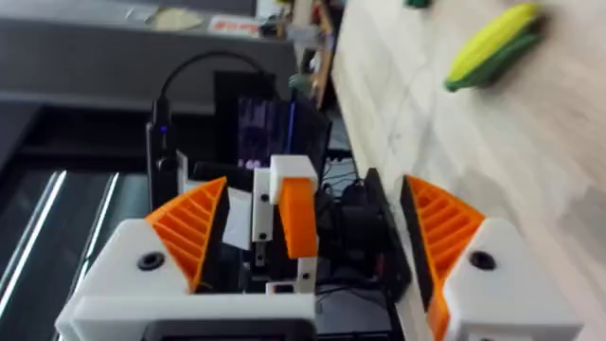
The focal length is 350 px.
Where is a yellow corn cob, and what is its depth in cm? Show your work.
Location: (492, 43)
Endpoints: (478, 30), (509, 65)
Size in pixels = √((509 − 478)² + (65 − 30)²) = 47 px
True size ≈ 3.7 cm
Depth = focal length × true size / size in pixels = 350 × 3.7 / 47 = 27.6 cm
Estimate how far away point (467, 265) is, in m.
0.113
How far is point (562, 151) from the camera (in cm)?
22.5
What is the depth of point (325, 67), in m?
1.459
